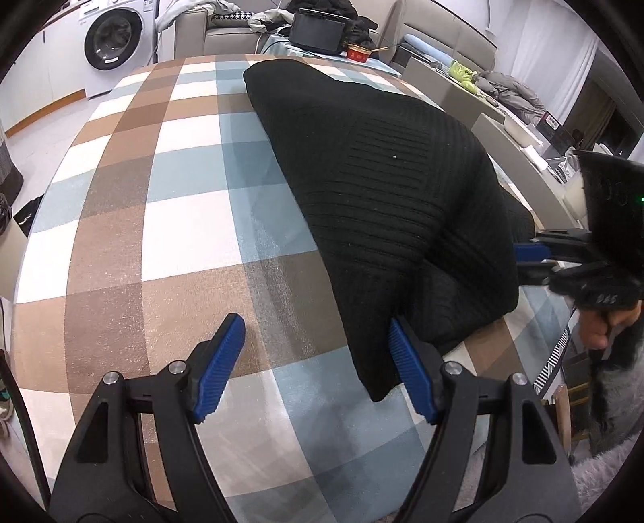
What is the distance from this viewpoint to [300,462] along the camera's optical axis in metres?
0.093

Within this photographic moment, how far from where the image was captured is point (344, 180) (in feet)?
0.399

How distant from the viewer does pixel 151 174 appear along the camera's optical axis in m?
0.167

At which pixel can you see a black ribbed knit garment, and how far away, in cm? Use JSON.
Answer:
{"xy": [386, 181], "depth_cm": 11.5}

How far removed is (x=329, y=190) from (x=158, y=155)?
173 mm

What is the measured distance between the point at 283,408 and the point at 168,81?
1.497ft

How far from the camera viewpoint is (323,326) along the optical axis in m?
0.139

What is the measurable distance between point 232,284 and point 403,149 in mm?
123

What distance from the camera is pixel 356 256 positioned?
0.107 m

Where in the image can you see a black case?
[317,28]

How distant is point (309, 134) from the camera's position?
0.147 meters

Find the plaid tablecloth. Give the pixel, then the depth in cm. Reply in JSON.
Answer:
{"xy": [160, 225], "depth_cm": 14.6}

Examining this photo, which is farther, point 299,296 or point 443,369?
point 299,296

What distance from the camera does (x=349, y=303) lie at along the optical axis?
0.108 m

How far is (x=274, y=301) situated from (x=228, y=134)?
17.8 cm

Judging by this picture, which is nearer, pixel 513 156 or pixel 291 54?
pixel 513 156

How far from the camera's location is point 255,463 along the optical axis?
0.287 feet

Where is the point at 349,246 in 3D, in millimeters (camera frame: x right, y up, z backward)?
(15, 3, -109)

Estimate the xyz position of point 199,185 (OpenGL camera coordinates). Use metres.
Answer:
(-0.091, 0.054, -0.173)

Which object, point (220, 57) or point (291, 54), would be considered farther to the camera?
point (291, 54)

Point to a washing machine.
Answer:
(108, 40)
